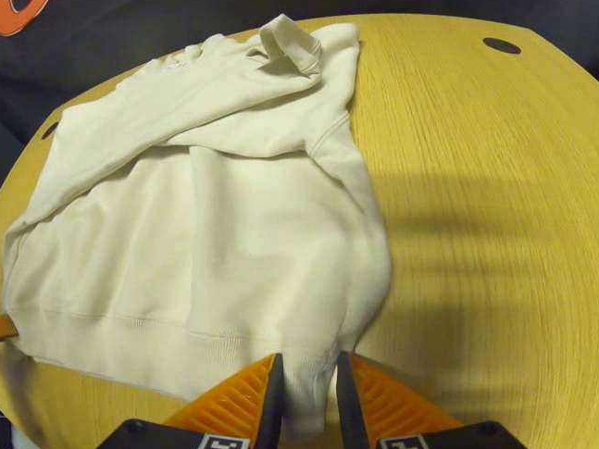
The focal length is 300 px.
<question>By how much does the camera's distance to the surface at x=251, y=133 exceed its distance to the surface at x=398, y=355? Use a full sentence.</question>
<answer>The range offset of the surface at x=251, y=133 beyond the surface at x=398, y=355 is 8.3 cm.</answer>
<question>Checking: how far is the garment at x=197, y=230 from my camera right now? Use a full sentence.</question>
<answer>The garment at x=197, y=230 has a depth from the camera of 18.0 cm.</answer>
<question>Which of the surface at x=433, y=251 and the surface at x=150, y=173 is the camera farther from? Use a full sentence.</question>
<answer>In this photo, of the surface at x=433, y=251 and the surface at x=150, y=173, the more distant one is the surface at x=150, y=173.</answer>
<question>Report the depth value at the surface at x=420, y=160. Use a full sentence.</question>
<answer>From the viewpoint of this photo, the surface at x=420, y=160 is 19.2 cm away.</answer>
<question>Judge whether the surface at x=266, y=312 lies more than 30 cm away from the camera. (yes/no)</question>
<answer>No</answer>
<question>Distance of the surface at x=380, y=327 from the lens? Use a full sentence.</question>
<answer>The image puts the surface at x=380, y=327 at a depth of 14.4 cm.</answer>
